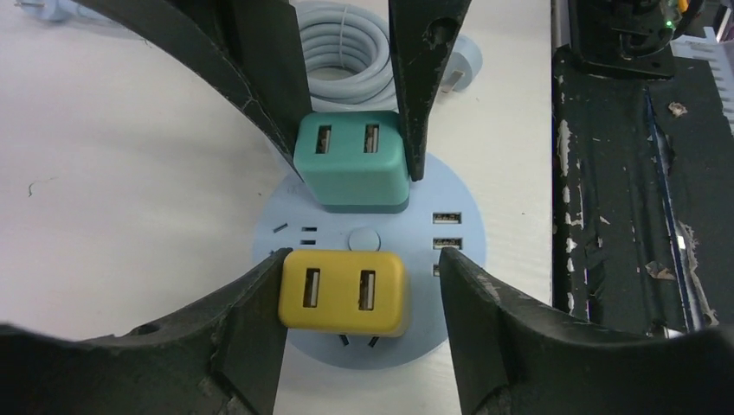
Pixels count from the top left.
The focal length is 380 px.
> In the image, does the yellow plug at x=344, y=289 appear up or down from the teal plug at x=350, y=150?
down
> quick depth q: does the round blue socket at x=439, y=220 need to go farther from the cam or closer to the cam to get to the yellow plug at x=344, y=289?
closer
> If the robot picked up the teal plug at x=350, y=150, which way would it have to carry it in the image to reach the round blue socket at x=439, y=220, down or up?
down
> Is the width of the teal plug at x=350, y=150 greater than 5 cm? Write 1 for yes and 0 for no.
0
